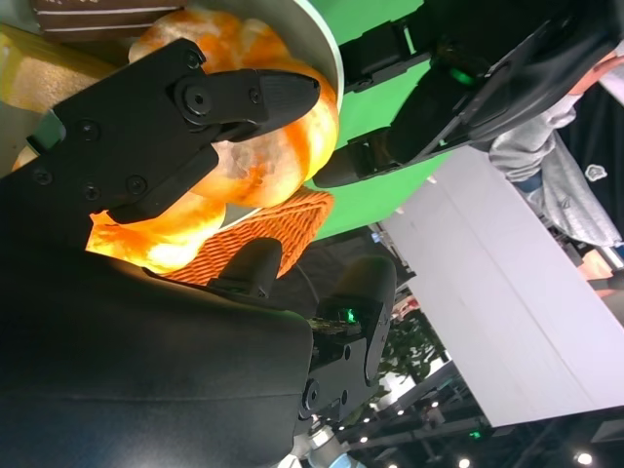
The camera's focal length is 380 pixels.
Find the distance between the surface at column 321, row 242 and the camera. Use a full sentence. Relative to the camera, the surface at column 321, row 242 sits at a depth of 116.2 centimeters.
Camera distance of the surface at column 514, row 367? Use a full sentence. The estimated depth of the surface at column 514, row 367 from the camera is 235.9 centimeters.
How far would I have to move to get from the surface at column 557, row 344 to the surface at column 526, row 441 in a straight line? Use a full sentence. A string stretched from the surface at column 557, row 344 to the surface at column 526, row 441 would measure 296.0 centimeters.
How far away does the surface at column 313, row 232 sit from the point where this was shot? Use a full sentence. Measured from the camera, the surface at column 313, row 232 is 41.9 centimeters away.
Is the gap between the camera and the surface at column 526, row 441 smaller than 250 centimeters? No
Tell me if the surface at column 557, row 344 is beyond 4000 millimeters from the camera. No
